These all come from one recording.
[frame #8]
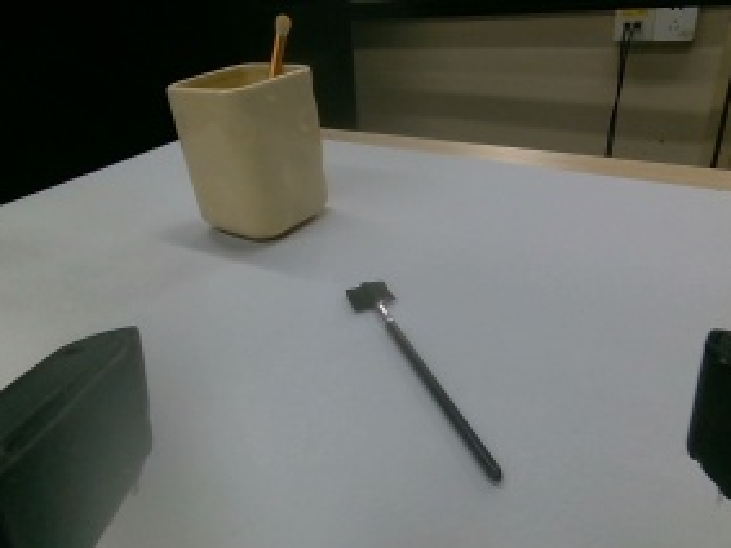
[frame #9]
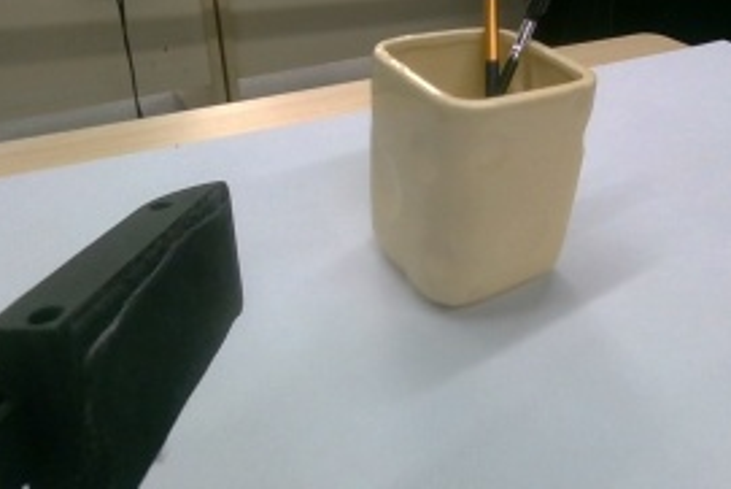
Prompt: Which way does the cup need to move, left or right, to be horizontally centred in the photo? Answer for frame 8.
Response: right

